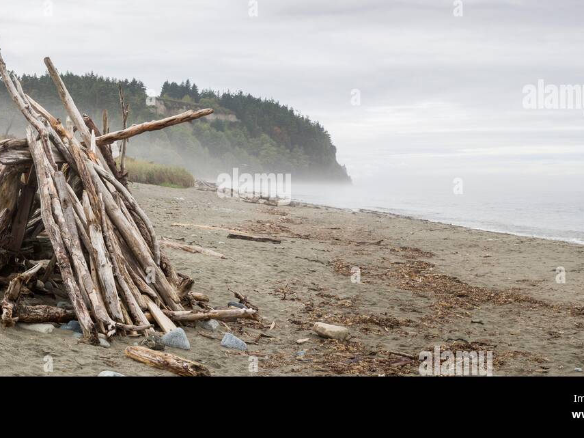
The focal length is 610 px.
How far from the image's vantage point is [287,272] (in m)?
12.7

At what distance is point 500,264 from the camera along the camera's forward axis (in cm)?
1591

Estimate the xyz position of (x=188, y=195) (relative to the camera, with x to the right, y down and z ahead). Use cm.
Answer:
(-501, -115, 2904)

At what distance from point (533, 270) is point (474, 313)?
530 centimetres

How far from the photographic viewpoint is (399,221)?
2833 centimetres

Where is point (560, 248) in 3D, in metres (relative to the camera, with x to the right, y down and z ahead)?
(7.78, 0.85, 18.23)

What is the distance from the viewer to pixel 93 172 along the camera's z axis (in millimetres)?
7898

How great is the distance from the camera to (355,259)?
15.4 m

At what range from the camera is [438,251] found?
18053 mm

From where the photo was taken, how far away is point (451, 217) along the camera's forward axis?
119 feet

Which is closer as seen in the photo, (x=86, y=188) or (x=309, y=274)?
(x=86, y=188)

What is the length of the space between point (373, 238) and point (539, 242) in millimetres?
5132

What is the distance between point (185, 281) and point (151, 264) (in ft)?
1.94

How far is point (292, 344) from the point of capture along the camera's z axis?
25.8ft

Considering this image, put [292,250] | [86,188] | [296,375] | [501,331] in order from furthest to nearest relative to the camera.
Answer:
[292,250]
[501,331]
[86,188]
[296,375]

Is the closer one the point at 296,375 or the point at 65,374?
the point at 65,374

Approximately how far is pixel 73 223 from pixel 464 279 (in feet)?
30.5

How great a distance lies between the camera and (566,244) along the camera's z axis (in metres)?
19.1

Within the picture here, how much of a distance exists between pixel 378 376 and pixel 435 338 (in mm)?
2205

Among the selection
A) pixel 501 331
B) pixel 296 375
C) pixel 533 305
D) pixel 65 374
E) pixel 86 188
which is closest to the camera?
pixel 65 374

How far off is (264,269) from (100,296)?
19.3ft

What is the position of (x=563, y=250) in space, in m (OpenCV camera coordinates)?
(7.70, 0.89, 17.82)

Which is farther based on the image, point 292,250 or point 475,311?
point 292,250
